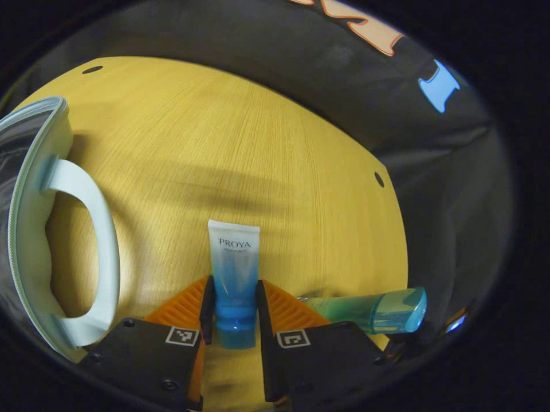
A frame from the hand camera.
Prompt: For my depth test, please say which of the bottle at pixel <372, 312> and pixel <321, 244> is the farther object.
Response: pixel <321, 244>

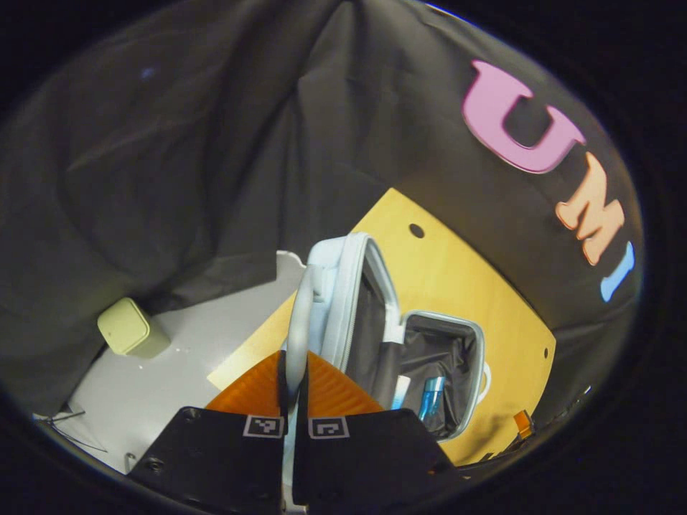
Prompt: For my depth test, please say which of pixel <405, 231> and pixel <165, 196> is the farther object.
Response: pixel <405, 231>

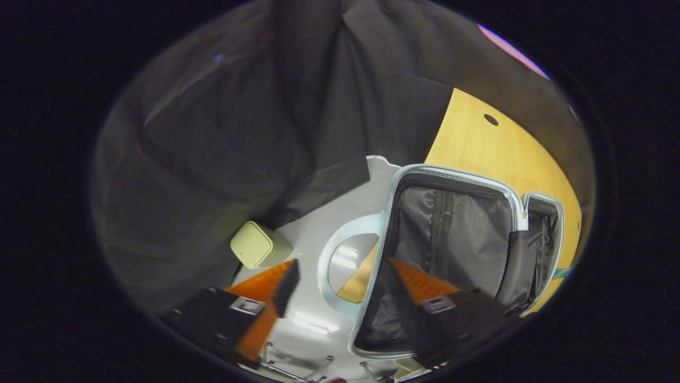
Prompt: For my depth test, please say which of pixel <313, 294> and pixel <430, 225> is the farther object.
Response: pixel <313, 294>

